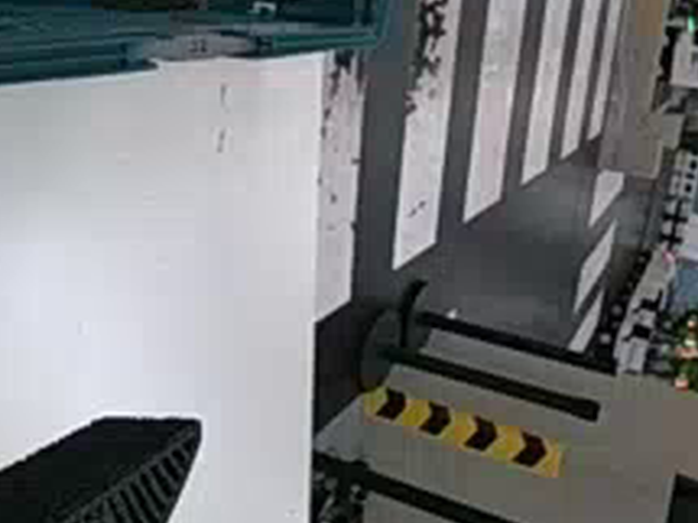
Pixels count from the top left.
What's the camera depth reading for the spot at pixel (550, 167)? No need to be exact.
4.7 meters
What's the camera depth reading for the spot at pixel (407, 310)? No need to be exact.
3.0 meters
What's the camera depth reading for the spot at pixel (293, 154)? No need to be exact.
0.7 meters
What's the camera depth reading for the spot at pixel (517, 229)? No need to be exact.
4.3 meters
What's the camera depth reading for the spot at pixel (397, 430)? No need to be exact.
2.8 meters
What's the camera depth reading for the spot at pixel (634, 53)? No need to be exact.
6.2 meters
